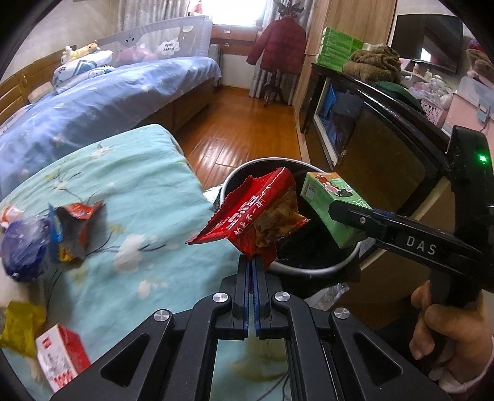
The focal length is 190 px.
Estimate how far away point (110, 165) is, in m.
0.203
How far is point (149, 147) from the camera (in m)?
0.233
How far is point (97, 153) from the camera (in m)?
0.220
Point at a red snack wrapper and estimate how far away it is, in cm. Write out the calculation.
Position in the image: (259, 213)
Edges: (226, 196), (276, 241)
Size in pixels = sqrt((276 - 226)^2 + (241 - 196)^2) = 67 px
Actual size: about 4.5 cm
Distance = focal length * actual size / size in pixels = 190 * 4.5 / 67 = 12.8 cm
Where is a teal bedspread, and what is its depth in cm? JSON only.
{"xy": [146, 184], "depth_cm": 20.1}
